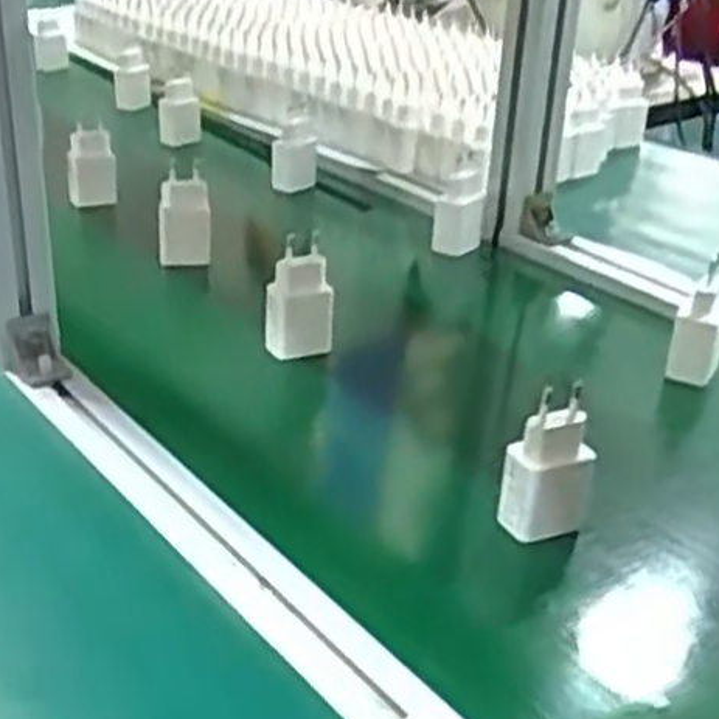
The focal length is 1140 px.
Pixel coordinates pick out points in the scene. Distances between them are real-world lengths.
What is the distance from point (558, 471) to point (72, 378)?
0.31m

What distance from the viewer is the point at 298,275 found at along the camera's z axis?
2.384 ft

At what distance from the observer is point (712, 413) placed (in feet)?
2.40

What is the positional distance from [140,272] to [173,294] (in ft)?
0.13

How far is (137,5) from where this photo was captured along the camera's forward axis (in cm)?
145.7

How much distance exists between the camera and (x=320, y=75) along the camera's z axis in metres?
1.16

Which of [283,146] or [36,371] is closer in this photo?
[36,371]

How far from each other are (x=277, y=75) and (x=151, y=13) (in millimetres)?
304

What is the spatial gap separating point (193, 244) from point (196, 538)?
374mm

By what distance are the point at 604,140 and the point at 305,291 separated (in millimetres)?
503

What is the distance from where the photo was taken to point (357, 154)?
1084mm

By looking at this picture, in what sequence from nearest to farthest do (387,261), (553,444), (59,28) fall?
(553,444)
(387,261)
(59,28)

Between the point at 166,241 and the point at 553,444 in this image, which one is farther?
the point at 166,241

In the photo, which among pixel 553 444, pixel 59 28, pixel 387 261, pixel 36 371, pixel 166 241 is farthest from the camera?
pixel 59 28

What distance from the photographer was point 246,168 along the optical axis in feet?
4.54

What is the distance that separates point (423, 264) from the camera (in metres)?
1.10

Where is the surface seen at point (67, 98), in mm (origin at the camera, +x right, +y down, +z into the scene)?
(-360, -321, 1404)

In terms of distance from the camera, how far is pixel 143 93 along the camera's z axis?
133.2cm

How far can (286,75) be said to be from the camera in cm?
120.9

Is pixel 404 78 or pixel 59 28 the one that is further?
pixel 59 28

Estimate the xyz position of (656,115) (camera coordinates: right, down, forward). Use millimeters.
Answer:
(392, -322, 1576)

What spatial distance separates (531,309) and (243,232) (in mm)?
513

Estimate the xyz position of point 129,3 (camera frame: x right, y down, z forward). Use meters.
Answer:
(-0.294, -0.452, 1.466)
